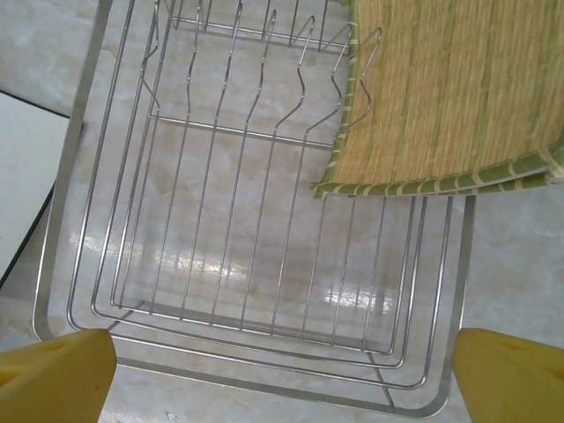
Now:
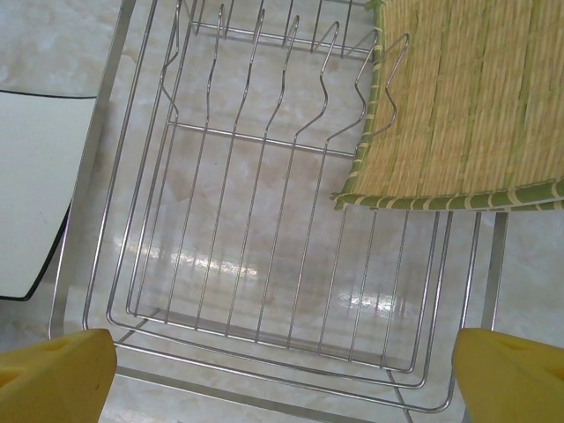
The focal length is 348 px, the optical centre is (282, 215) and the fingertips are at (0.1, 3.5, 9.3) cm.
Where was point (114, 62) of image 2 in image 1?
[93, 56]
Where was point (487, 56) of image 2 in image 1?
[454, 48]
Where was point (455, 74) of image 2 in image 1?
[425, 65]
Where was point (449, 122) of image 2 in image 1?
[420, 111]
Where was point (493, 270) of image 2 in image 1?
[464, 253]
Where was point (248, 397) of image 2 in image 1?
[234, 379]
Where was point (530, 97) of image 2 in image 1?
[491, 85]
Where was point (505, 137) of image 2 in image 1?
[470, 123]
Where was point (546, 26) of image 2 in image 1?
[505, 19]
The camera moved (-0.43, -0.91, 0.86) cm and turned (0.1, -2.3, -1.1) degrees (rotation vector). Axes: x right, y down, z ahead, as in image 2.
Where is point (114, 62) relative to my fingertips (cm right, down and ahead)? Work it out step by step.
Match in image 1: (93, 56)
Lens distortion: small
Corrected for the turn = (93, 56) rotated by (-0.1, 2.3, 1.1) degrees = (114, 57)
Shift in y = 57 - 62 = -5 px, too small to triangulate
Estimated depth ≈ 26.9 cm
Right of the camera ≈ -13.2 cm
Down from the camera ≈ -12.0 cm
Offset = (right, down, depth) - fingertips = (-13.2, -12.0, 26.9) - (0.1, 3.5, 9.3) = (-13.3, -15.5, 17.6) cm
Would the fingertips close on that exact spot? no
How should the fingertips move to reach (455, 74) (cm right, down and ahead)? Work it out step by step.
Match in image 1: (425, 65)
Lens distortion: small
Corrected for the turn = (425, 65) rotated by (-0.1, 2.3, 1.1) degrees = (444, 66)
Shift in x = 444 - 455 = -11 px
Pixels from centre = 444 - 282 = 162 px
Depth = (focal length * move right - pixels from centre * move ahead) / shift = (348 * (-0.43) - 162 * 0.86) / (-11) = (-149.64 - 139.32) / (-11) = -288.96 / (-11) = 26.3 cm
Right of the camera ≈ 13.2 cm
Down from the camera ≈ -10.8 cm
Offset = (right, down, depth) - fingertips = (13.2, -10.8, 26.3) - (0.1, 3.5, 9.3) = (13.1, -14.3, 17.0) cm
Would the fingertips close on that exact spot? no
